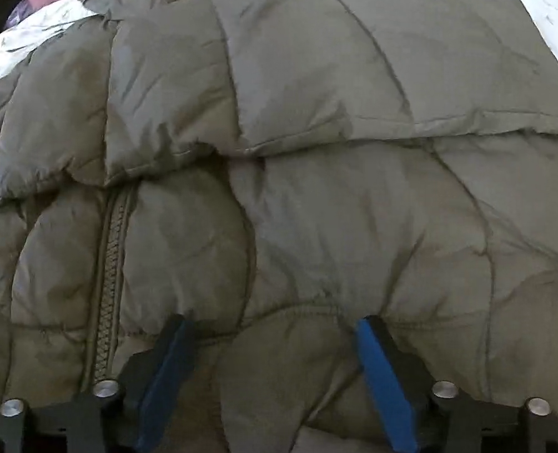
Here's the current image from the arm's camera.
Now determine: the spot at (528, 388) or the spot at (53, 378), which is farther from the camera?
(A) the spot at (53, 378) (B) the spot at (528, 388)
(A) the spot at (53, 378)
Range to the spot at (445, 88)?
(A) 4.9 in (B) 3.0 in
(A) 4.9 in
Straight-line distance, the spot at (53, 378) to the spot at (94, 219)?
(A) 3.0 in (B) 13.2 in (C) 6.3 in
(A) 3.0 in
Looking at this photo, what's the depth of the spot at (146, 424)?
(A) 5.1 in (B) 2.6 in
(B) 2.6 in
Give me the direct distance from the spot at (529, 19) to the spot at (528, 388).
(A) 31.8 in (B) 16.2 in (C) 8.2 in (D) 62.6 in
(C) 8.2 in
In this picture, how far from the camera is the spot at (94, 219)?
(A) 5.7 in (B) 1.5 in (C) 11.2 in (D) 2.9 in
(A) 5.7 in
